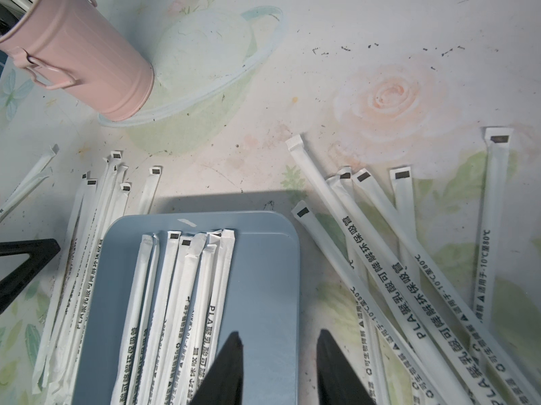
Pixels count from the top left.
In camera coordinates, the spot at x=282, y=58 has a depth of 10.2 inches.
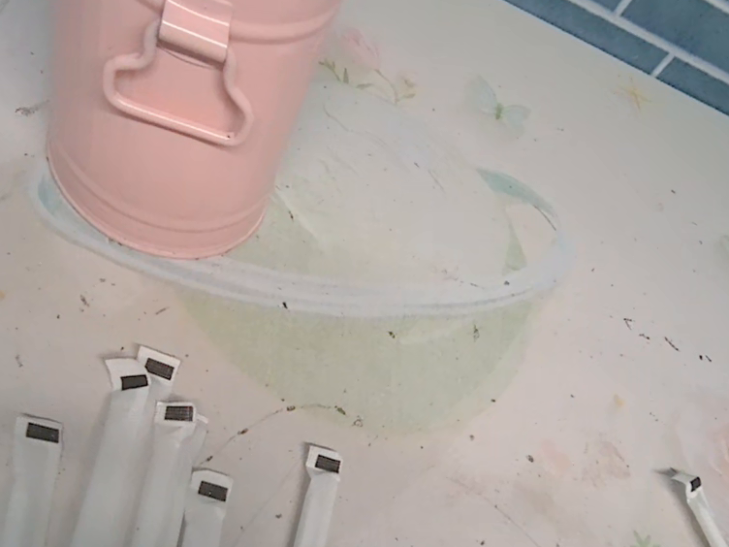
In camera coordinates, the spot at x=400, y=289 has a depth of 12.2 inches.
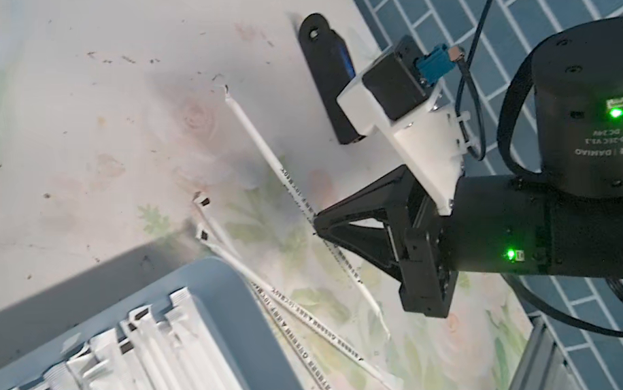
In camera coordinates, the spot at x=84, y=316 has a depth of 10.3 inches.
